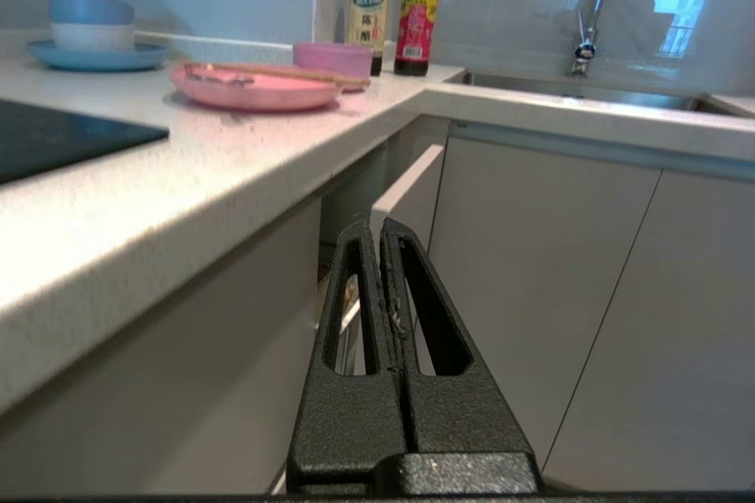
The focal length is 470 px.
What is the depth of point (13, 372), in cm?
16.6
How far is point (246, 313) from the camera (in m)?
0.387
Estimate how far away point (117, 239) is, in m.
0.206
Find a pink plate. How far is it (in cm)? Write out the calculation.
Position in the image: (275, 94)
Opposite edges: (173, 83), (331, 101)
Apparent span = √((331 - 173)² + (101 - 83)²) = 159 px
True span ≈ 16.0 cm
Depth = focal length × true span / apparent span = 470 × 16.0 / 159 = 47.3 cm
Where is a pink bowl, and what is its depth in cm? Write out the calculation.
Position in the image: (338, 58)
Opposite edges: (293, 49), (371, 64)
Apparent span = √((371 - 293)² + (64 - 49)²) = 79 px
True span ≈ 10.5 cm
Depth = focal length × true span / apparent span = 470 × 10.5 / 79 = 62.5 cm
